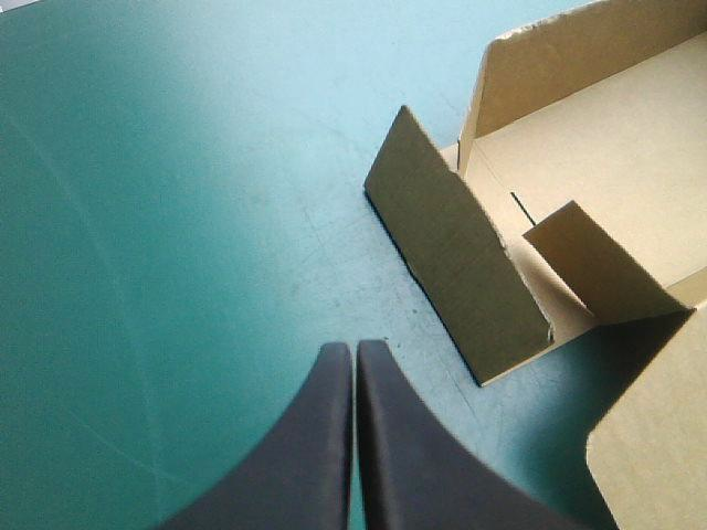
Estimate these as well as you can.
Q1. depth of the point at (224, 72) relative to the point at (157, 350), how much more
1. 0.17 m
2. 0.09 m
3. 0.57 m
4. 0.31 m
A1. 2

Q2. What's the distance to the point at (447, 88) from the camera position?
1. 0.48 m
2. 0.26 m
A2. 1

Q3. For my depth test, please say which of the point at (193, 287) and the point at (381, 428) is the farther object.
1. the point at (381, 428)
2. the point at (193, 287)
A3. 2

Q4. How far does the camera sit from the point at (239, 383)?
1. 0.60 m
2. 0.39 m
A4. 2

